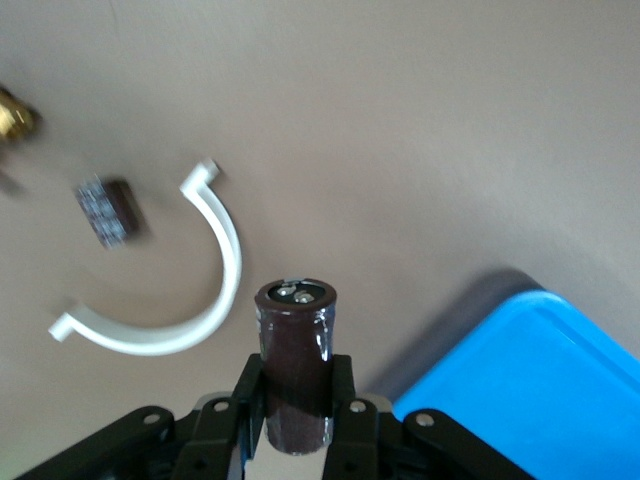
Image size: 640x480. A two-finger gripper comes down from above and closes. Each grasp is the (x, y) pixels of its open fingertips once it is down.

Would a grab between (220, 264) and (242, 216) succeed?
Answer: No

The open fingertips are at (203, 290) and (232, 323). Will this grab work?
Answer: Yes

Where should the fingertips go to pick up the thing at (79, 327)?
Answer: [[198, 302], [227, 325]]

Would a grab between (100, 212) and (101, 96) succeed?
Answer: No

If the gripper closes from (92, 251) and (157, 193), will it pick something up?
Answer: Yes

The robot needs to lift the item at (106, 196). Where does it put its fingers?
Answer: [[66, 184], [160, 231]]

